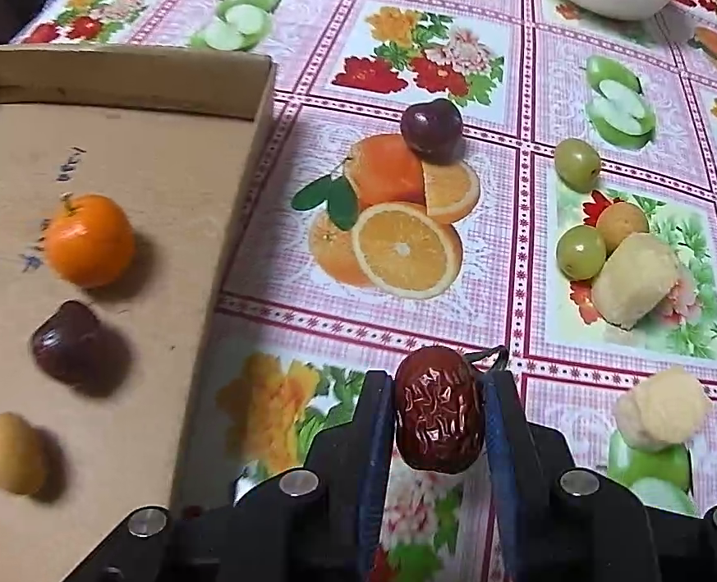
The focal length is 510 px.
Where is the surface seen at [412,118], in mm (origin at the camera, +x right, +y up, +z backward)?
(24, 79, -223)

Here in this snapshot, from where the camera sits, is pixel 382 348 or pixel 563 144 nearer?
pixel 382 348

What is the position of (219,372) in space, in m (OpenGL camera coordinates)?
(-0.052, -0.030, -0.181)

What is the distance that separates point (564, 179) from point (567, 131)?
1.58 inches

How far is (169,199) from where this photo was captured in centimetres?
21.1

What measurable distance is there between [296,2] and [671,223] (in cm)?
27.0

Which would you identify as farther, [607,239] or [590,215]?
[590,215]

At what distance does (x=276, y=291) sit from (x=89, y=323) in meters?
0.074

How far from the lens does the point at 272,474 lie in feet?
0.537

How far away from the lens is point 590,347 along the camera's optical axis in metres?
0.191

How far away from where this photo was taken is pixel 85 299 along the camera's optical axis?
18.3 centimetres

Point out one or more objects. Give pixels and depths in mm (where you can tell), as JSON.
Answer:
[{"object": "wrinkled red date", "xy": [437, 419], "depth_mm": 114}, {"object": "yellow fruit", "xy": [10, 451]}, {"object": "dark plum", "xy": [66, 341], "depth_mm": 152}, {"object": "tan fruit", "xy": [622, 224], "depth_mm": 197}, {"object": "cardboard tray", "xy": [234, 210], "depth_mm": 171}]

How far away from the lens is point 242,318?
0.630ft

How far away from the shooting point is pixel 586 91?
0.880 ft

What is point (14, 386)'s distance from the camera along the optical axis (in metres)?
0.162

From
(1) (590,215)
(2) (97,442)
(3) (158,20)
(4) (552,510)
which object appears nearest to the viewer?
(4) (552,510)

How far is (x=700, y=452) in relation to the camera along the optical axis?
16.6 centimetres

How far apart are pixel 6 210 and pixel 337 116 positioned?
0.176 metres
